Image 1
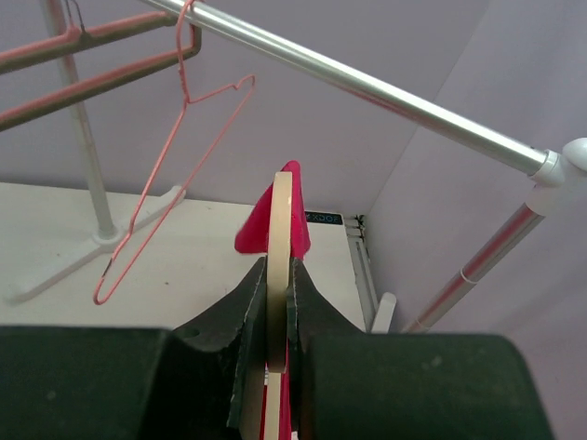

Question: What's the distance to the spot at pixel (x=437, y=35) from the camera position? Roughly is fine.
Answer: 605 millimetres

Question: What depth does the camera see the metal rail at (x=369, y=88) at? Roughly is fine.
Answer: 291 millimetres

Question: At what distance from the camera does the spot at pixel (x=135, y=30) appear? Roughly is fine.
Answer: 439 millimetres

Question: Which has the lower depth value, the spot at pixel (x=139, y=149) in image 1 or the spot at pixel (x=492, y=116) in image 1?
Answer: the spot at pixel (x=492, y=116) in image 1

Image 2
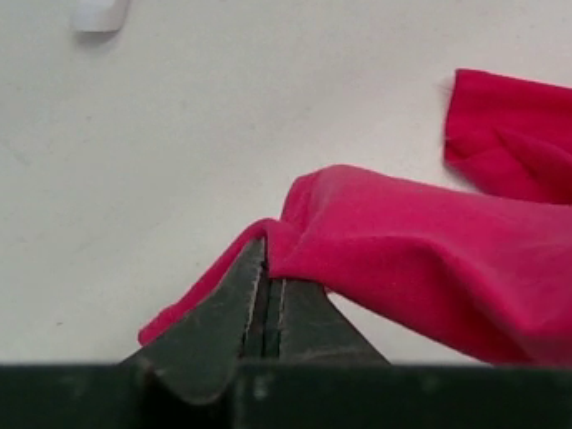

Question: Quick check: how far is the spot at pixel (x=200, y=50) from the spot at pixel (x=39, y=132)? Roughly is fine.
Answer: 131 millimetres

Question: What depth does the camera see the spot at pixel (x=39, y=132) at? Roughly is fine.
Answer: 472 millimetres

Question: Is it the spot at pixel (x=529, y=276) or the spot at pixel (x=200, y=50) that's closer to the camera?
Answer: the spot at pixel (x=529, y=276)

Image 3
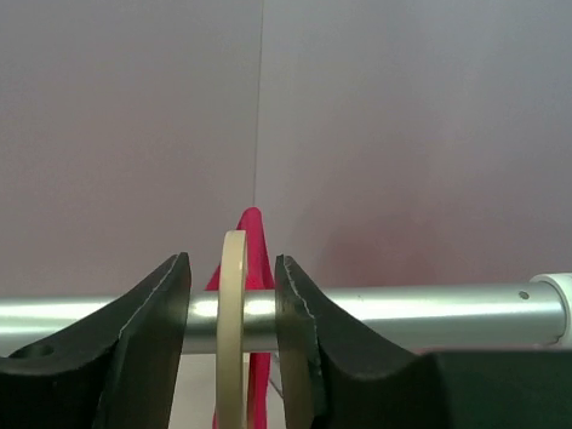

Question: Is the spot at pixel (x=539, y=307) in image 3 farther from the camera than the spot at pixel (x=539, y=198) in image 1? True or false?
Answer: false

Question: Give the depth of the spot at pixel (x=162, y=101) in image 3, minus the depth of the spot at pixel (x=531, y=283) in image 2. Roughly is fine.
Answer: 385 millimetres

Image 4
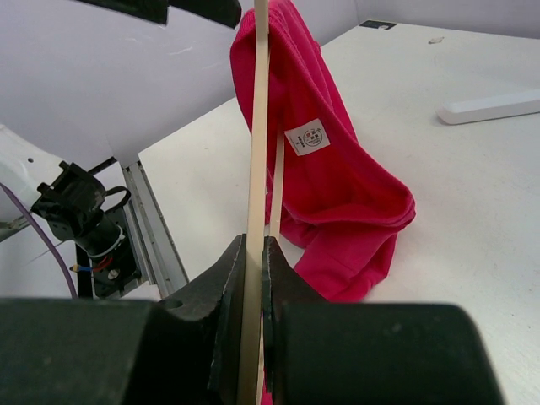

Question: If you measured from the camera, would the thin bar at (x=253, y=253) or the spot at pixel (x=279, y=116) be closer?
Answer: the thin bar at (x=253, y=253)

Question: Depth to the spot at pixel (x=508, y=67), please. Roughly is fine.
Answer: 535 millimetres

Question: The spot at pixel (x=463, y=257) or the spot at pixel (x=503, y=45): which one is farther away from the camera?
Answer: the spot at pixel (x=503, y=45)

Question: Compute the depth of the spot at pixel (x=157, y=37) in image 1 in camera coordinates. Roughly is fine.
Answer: 579 millimetres

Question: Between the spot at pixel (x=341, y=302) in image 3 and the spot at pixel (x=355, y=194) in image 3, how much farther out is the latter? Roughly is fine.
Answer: 334 millimetres

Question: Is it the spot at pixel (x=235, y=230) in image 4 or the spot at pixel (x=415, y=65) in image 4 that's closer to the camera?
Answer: the spot at pixel (x=235, y=230) in image 4

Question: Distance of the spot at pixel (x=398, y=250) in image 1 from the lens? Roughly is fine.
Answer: 766 millimetres

